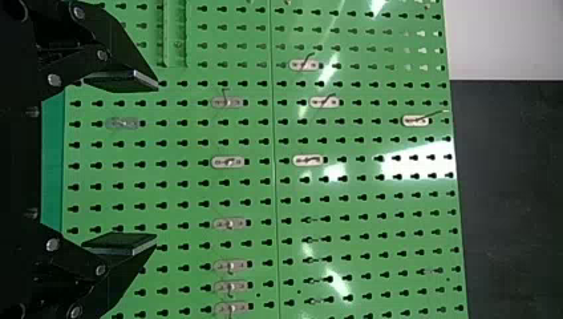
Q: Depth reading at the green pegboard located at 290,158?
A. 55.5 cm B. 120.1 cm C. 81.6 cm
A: C
